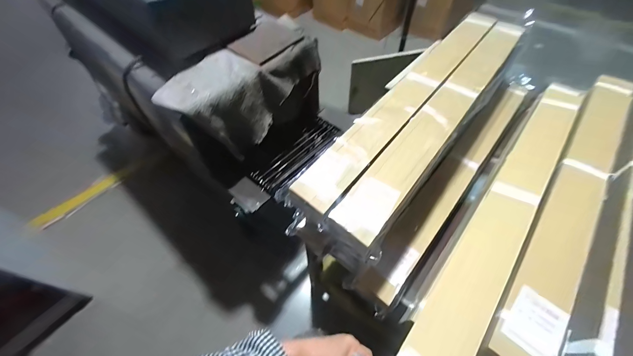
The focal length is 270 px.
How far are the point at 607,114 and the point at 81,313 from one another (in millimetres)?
2182

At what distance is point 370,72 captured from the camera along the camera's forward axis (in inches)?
58.26

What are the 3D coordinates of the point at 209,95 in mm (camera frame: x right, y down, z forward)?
(-301, -233, 749)

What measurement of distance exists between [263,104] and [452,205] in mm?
643

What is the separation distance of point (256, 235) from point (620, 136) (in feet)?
4.619

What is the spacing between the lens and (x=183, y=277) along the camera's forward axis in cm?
143.8

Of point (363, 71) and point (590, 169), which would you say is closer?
point (590, 169)

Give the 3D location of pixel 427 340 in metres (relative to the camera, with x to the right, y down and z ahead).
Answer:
(0.187, 0.274, 0.449)

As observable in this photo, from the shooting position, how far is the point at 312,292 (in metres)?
1.381

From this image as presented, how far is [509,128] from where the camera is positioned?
967 mm

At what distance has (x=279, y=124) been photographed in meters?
0.966

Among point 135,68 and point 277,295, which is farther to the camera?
point 277,295

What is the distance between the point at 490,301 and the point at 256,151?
0.766 meters

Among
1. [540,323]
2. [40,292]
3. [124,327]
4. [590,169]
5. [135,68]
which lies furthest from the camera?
[124,327]

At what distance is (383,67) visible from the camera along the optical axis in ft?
4.837

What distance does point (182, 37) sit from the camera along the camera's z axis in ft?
2.483

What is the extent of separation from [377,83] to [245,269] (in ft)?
4.184

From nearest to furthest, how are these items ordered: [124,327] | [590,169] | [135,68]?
1. [590,169]
2. [135,68]
3. [124,327]

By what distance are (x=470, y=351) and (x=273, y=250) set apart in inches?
47.33

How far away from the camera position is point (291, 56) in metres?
0.882

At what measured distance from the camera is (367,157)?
591 mm

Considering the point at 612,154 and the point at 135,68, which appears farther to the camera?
the point at 135,68

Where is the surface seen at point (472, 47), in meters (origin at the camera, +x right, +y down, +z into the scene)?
(0.500, -0.419, 0.857)
